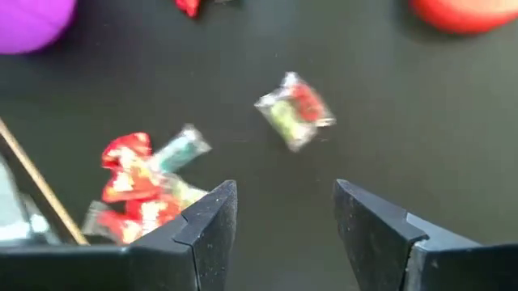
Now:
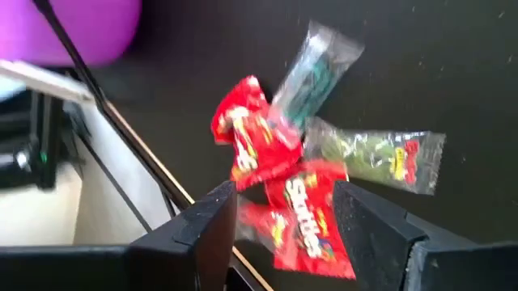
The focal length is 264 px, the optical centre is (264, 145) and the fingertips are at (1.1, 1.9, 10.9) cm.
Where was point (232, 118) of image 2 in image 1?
[119, 154]
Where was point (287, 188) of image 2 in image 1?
[142, 207]
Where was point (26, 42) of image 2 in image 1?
out of view
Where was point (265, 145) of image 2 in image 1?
[138, 179]
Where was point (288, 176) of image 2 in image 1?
[145, 200]
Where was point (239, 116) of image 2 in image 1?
[126, 155]
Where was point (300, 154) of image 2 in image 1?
[159, 190]
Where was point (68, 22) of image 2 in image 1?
out of view
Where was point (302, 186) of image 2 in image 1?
[154, 208]
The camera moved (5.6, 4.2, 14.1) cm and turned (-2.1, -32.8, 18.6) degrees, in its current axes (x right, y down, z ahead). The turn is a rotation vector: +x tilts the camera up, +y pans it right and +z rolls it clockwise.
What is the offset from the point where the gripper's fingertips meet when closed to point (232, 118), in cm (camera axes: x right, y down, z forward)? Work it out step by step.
In image 1: (119, 154)
Lens distortion: small
Without the rotation = (119, 154) rotated by (2.1, 32.8, -18.6) degrees = (288, 161)
Shift in x = 288 − 232 = 56 px
Pixels from centre = 288 − 264 = 24 px
Depth = (focal length × move right − pixels from centre × move ahead) ÷ shift = (264 × 5.6 − 24 × 14.1) ÷ 56 = (1478.4 − 338.4) ÷ 56 = 1140 ÷ 56 = 20.4 cm
Right of the camera = (x − centre x) × depth ÷ focal length = (232 − 264) × 20.4 ÷ 264 = -2.5 cm
Down from the camera = (y − centre y) × depth ÷ focal length = (118 − 145) × 20.4 ÷ 264 = -2.1 cm
From the fingertips = (right, down, depth) − fingertips = (-2.5, -2.1, 20.4) − (1.1, 1.9, 10.9) = (-3.6, -4.0, 9.5) cm
Is that point where the fingertips would close? no
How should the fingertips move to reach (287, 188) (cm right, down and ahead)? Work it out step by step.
In image 1: (142, 207)
Lens distortion: small
Without the rotation = (142, 207) rotated by (2.1, 32.8, -18.6) degrees = (321, 202)
Shift in x = 321 − 287 = 34 px
Pixels from centre = 321 − 264 = 57 px
Depth = (focal length × move right − pixels from centre × move ahead) ÷ shift = (264 × 5.6 − 57 × 14.1) ÷ 34 = (1478.4 − 803.7) ÷ 34 = 674.7 ÷ 34 = 19.8 cm
Right of the camera = (x − centre x) × depth ÷ focal length = (287 − 264) × 19.8 ÷ 264 = 1.7 cm
Down from the camera = (y − centre y) × depth ÷ focal length = (188 − 145) × 19.8 ÷ 264 = 3.2 cm
From the fingertips = (right, down, depth) − fingertips = (1.7, 3.2, 19.8) − (1.1, 1.9, 10.9) = (0.6, 1.3, 8.9) cm
Is that point where the fingertips would close? no
